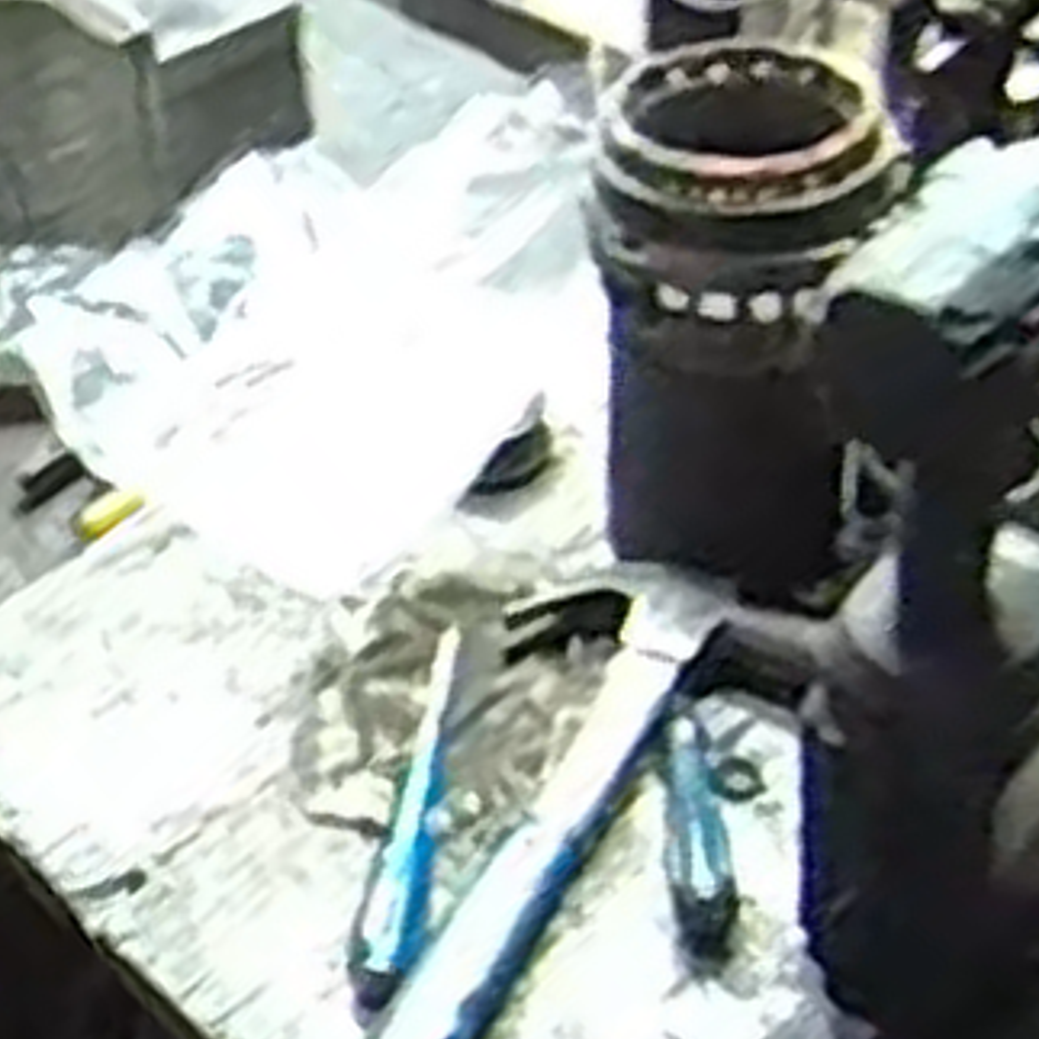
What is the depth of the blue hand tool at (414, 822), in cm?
90.1
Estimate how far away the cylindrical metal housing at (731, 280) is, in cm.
97.7
